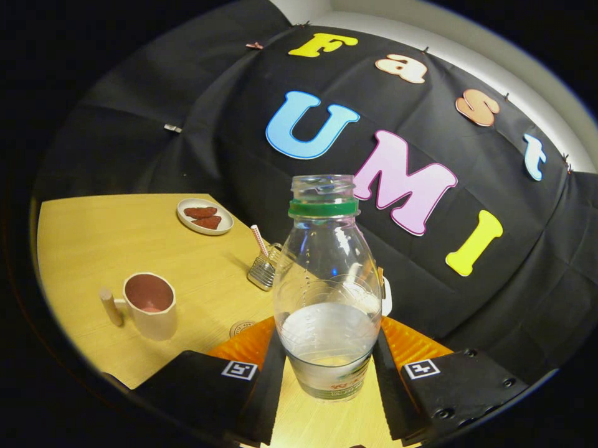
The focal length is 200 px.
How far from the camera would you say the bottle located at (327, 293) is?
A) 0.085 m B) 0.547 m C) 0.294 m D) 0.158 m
A
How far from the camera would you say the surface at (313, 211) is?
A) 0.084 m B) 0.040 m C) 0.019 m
A
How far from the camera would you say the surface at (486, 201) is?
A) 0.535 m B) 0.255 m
A
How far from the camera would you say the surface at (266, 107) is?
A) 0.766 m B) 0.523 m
A
